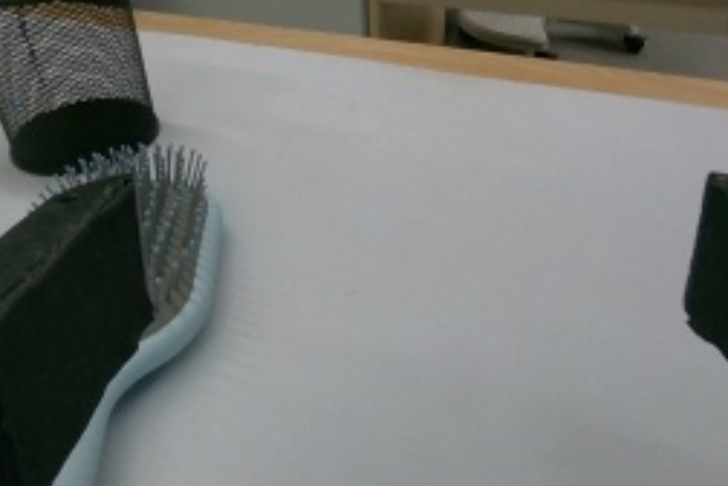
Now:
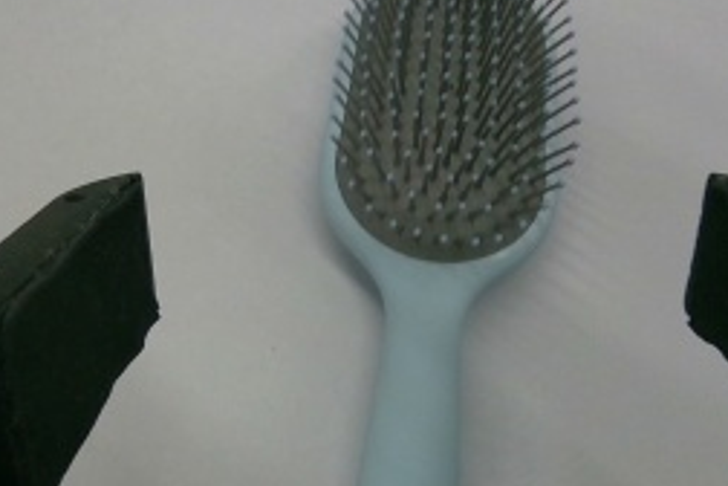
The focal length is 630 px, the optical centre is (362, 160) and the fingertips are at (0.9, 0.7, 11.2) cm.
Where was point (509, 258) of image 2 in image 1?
[159, 352]
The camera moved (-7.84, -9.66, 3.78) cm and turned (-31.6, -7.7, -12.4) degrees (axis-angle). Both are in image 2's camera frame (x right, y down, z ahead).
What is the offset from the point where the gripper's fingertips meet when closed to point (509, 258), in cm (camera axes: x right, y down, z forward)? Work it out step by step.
Same point in image 1: (159, 352)
Lens distortion: small
Without the rotation = (159, 352) rotated by (31.6, 7.7, 12.4) degrees = (252, -41)
Disparity in y = -41 - 258 = -299 px
Pixels from centre = -41 - 160 = -201 px
Depth = (focal length · move down - pixels from centre · move ahead) / disparity = (630 · (-9.66) - (-201) · 3.78) / (-299) = (-6085.8 - (-759.78)) / (-299) = -5326.02 / (-299) = 17.8 cm
Right of the camera = (x - centre x) · depth / focal length = (509 - 362) · 17.8 / 630 = 4.2 cm
Down from the camera = (y - centre y) · depth / focal length = (258 - 160) · 17.8 / 630 = 2.8 cm
Offset = (right, down, depth) - fingertips = (4.2, 2.8, 17.8) - (0.9, 0.7, 11.2) = (3.3, 2.1, 6.6) cm
Is that point where the fingertips would close? no
